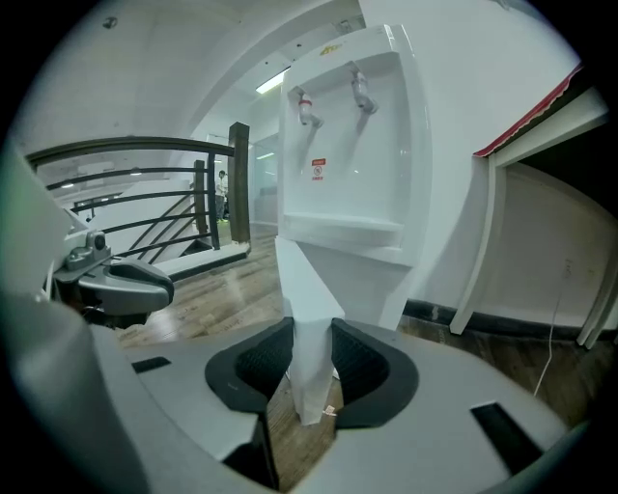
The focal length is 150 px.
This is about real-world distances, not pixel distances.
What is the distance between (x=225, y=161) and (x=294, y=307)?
424.2 cm

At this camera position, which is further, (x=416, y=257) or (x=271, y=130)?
(x=271, y=130)

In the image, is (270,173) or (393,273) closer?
(393,273)

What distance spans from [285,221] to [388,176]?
8.72 inches

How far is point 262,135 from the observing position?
305.2 cm

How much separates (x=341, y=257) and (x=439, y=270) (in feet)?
1.727

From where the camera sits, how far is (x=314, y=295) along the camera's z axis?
4.94 inches

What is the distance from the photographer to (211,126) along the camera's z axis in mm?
2430

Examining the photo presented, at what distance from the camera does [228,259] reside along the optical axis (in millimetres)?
1167

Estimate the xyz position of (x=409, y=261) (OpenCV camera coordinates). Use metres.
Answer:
(0.136, 0.018, 0.182)

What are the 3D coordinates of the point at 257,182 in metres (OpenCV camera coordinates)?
(-1.453, -1.742, 3.505)

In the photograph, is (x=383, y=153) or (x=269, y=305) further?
(x=269, y=305)

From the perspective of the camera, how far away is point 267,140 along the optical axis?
9.936 feet

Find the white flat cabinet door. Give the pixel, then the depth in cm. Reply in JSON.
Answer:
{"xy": [300, 290], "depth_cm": 13.0}

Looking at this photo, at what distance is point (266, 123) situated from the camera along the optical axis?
2.901 m

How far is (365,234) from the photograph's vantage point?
21.3cm

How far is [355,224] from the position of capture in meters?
0.202

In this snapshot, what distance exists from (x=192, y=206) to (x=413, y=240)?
2774mm
